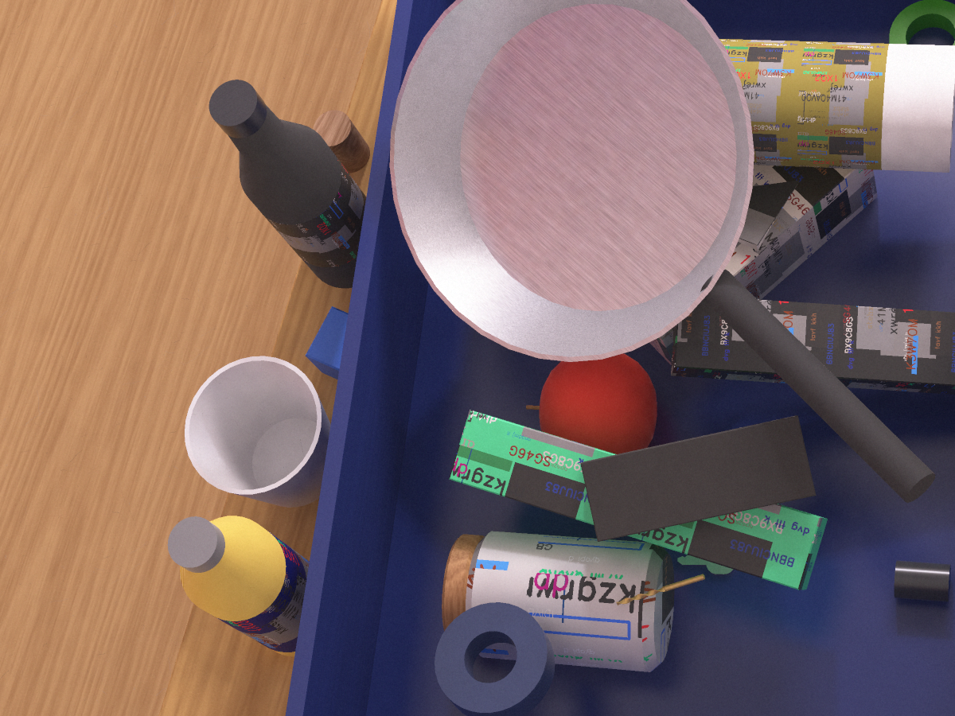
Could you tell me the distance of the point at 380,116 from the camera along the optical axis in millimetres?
1322

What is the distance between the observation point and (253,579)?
3.989 feet

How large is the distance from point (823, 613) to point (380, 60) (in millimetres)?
506

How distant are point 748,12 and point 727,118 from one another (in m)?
0.22

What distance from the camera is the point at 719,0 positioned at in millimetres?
1422

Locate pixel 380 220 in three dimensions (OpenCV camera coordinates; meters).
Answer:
(-0.061, -0.086, 1.300)

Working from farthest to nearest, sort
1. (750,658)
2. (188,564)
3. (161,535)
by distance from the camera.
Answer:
1. (161,535)
2. (750,658)
3. (188,564)

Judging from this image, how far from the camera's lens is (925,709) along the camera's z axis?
123.7 centimetres

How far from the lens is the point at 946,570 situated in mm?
1239

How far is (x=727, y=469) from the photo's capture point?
118.9 cm

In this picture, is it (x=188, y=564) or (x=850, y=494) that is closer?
(x=188, y=564)

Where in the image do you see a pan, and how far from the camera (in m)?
[595, 190], 1.264 m

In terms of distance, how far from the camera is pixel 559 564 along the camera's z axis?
1242mm

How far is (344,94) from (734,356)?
1363mm

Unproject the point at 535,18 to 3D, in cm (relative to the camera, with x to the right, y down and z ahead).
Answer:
(3.6, -20.8, 127.1)

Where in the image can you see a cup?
[259, 432]

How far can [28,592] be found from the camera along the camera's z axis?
95.11 inches

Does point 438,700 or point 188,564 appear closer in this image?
point 188,564

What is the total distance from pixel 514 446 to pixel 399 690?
18.9 centimetres
